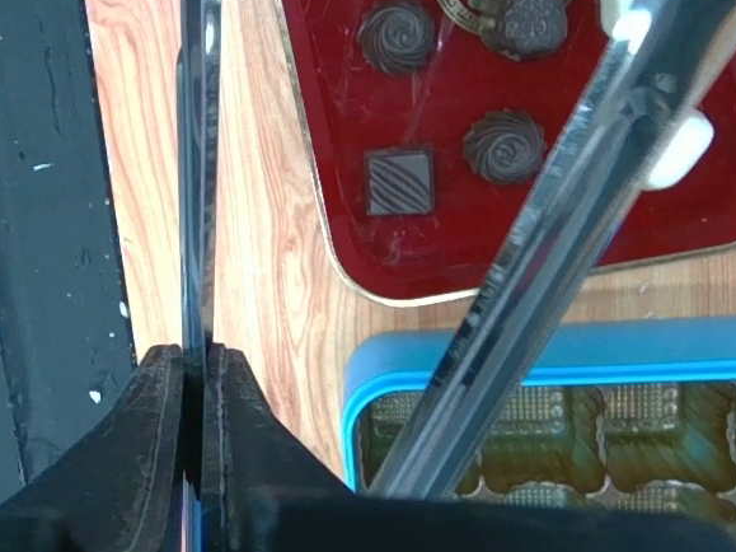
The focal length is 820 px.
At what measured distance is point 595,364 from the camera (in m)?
0.30

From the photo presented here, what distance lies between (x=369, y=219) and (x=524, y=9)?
9.4 cm

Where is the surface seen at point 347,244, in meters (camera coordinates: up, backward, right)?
(0.012, -0.332, -0.009)

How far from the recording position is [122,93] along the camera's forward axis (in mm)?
331

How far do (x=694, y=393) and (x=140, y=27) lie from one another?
0.840ft

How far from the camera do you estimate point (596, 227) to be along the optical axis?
0.11 meters

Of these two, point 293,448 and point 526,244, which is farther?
point 526,244

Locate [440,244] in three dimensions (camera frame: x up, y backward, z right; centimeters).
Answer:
(1.3, -34.2, 2.7)

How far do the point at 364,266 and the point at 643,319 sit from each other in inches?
4.40

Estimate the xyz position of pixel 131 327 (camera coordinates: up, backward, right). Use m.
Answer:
(-0.023, -0.355, -0.106)

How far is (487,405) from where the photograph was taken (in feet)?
0.42

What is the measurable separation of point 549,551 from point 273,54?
312 millimetres

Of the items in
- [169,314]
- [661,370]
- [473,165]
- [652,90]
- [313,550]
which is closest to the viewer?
[313,550]

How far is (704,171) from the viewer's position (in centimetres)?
33.6

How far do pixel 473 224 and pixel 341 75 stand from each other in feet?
0.26

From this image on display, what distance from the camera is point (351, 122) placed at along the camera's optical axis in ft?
1.08

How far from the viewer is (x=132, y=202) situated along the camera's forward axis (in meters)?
0.34

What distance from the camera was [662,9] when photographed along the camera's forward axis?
10.2cm

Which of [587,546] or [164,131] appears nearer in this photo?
[587,546]

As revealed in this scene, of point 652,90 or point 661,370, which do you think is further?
point 661,370

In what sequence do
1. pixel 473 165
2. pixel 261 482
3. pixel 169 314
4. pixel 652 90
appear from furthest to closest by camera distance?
pixel 169 314 > pixel 473 165 > pixel 652 90 > pixel 261 482

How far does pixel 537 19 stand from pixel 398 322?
5.05 inches

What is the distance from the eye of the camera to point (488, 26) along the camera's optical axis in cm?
31.8
